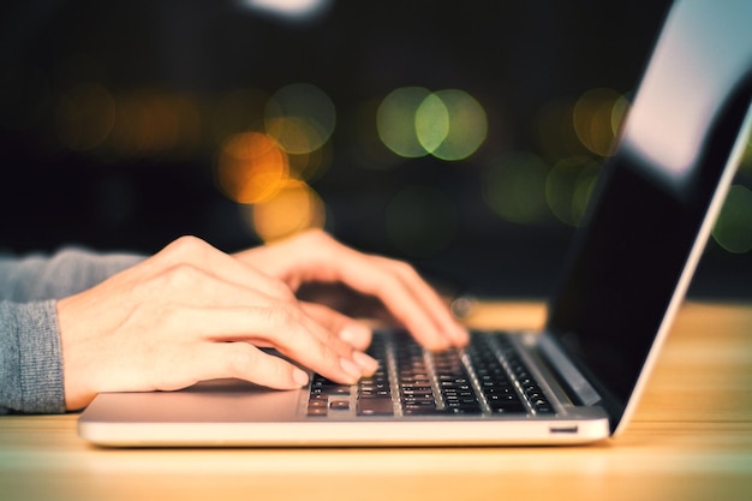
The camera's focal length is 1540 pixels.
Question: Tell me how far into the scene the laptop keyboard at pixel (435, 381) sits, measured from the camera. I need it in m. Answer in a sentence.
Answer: The distance from the camera to the laptop keyboard at pixel (435, 381) is 0.70 metres.

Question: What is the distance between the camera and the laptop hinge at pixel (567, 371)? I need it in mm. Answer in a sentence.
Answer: The laptop hinge at pixel (567, 371) appears at a camera distance of 737 millimetres.

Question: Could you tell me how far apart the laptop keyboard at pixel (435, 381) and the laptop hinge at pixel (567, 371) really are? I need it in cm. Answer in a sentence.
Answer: The estimated distance from the laptop hinge at pixel (567, 371) to the laptop keyboard at pixel (435, 381) is 7 centimetres.

